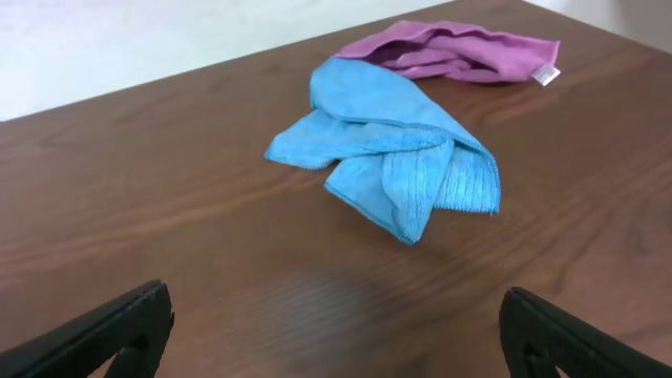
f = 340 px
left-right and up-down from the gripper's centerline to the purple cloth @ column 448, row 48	5.5 in to the right / 2.1 in up
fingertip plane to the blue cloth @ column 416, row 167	8.2 in
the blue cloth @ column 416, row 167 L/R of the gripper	right
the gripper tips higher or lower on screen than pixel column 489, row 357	higher
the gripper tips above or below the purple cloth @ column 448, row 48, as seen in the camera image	below
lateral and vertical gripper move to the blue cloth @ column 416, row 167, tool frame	2.8 in to the right / 1.5 in down
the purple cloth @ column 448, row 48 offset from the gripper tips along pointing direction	14.8 in
